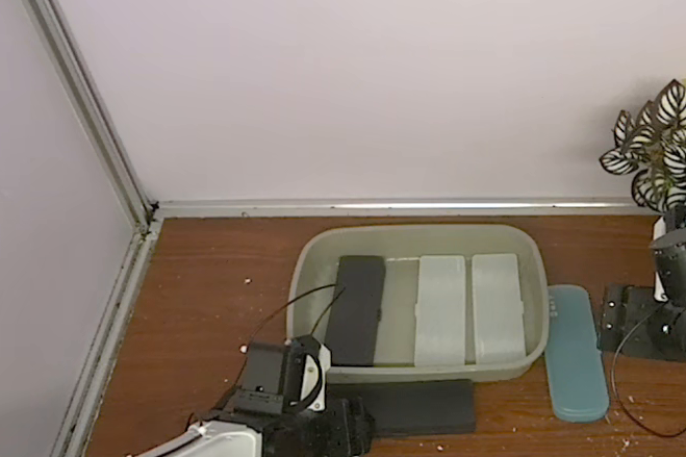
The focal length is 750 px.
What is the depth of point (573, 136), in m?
1.151
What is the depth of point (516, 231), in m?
1.121
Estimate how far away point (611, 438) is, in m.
0.974
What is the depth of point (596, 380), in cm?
101.7
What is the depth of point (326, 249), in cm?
112.6
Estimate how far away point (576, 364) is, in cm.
102.9
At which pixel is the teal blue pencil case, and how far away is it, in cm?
(576, 355), 104.0 cm
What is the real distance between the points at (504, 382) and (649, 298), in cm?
35.7
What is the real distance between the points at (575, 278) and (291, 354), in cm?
47.5
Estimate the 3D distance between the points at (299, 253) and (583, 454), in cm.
48.9
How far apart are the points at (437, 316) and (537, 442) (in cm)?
22.6
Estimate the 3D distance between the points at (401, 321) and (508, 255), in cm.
18.9
